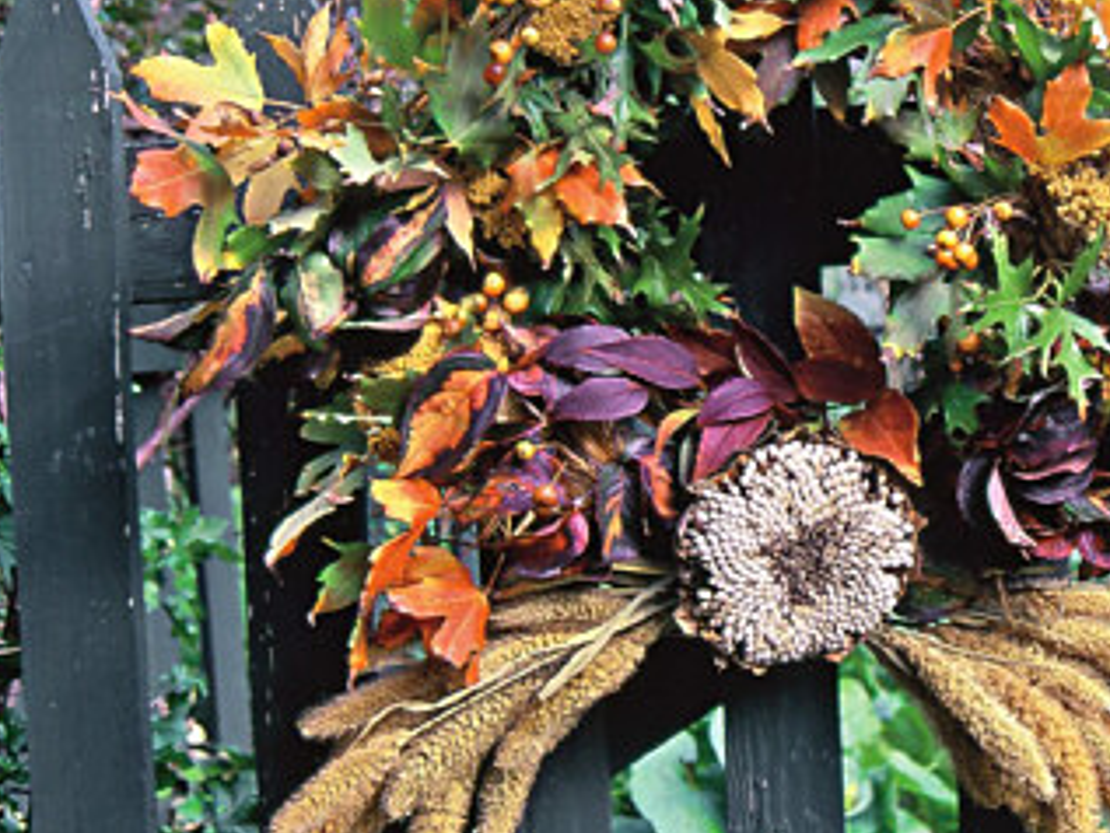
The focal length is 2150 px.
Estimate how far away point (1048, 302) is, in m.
1.226
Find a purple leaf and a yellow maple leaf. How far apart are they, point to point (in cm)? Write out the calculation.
Purple leaf: pixel (649, 362), depth ~ 124.8 cm
Yellow maple leaf: pixel (208, 75), depth ~ 125.6 cm
Gap across the image ~ 30.7 cm
Depth gap = 125.6 - 124.8 = 0.8 cm
Total distance = sqrt(gap across the image**2 + depth gap**2) = sqrt(30.7**2 + 0.8**2) = 30.7 cm
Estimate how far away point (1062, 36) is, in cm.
125.4
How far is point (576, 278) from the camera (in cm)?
127.6
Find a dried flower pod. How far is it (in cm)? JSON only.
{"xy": [796, 554], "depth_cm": 125.4}
